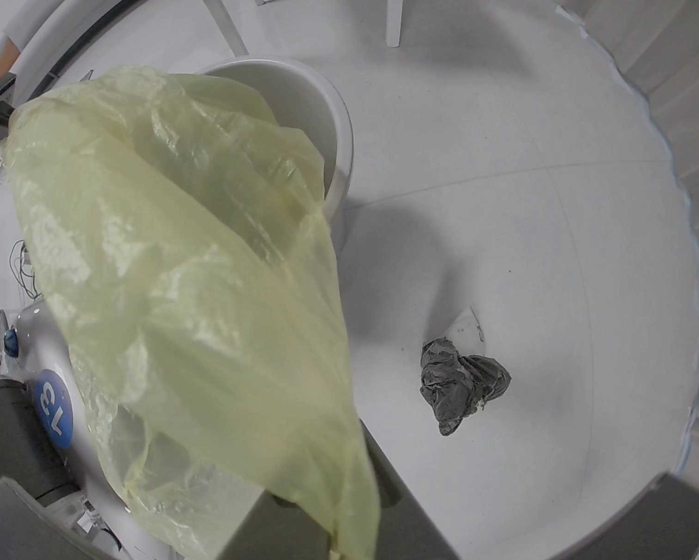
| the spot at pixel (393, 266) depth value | 38cm |
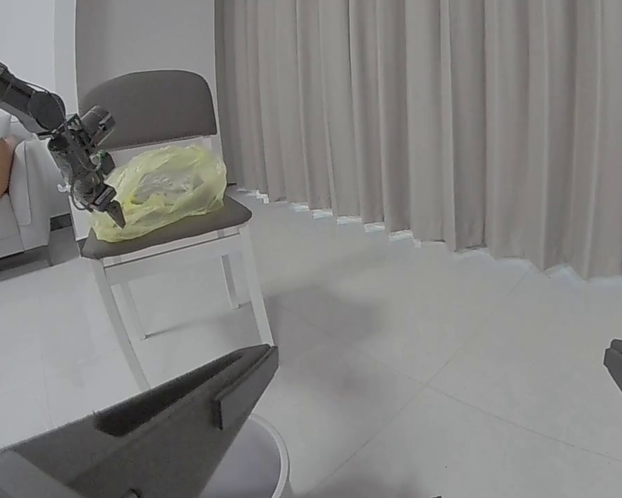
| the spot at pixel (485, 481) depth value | 59cm |
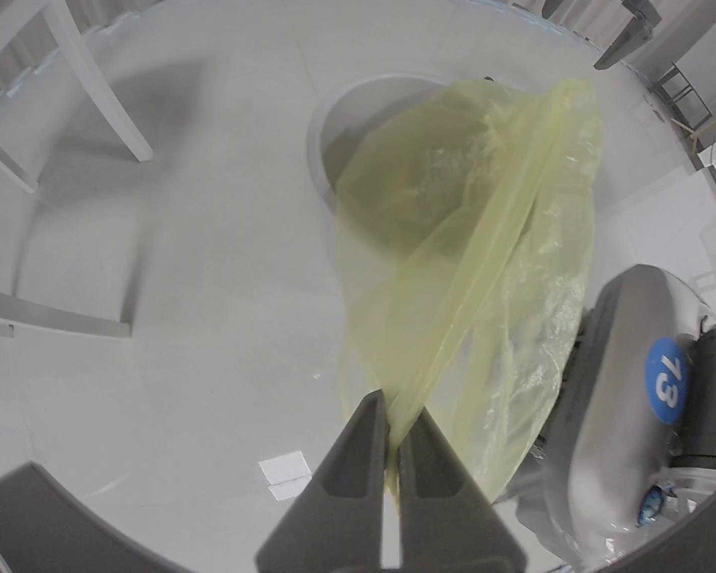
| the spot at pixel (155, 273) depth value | 37cm |
